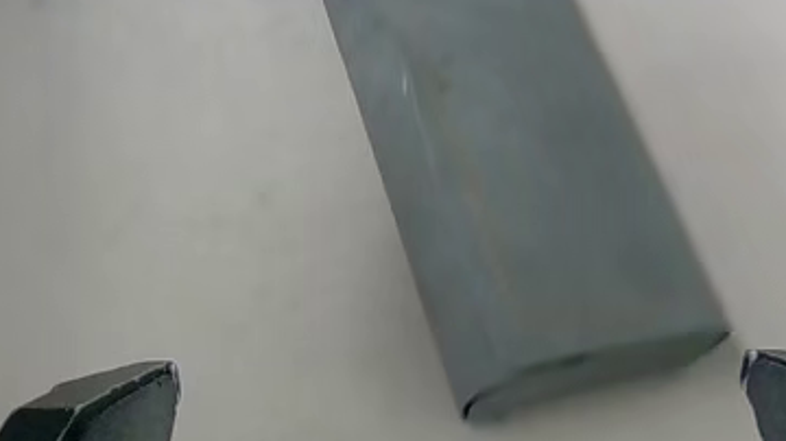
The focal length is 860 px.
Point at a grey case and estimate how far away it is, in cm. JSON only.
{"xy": [555, 265], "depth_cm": 16.9}
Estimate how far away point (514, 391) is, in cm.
16.6
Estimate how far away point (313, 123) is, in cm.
20.8
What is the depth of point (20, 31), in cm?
21.8
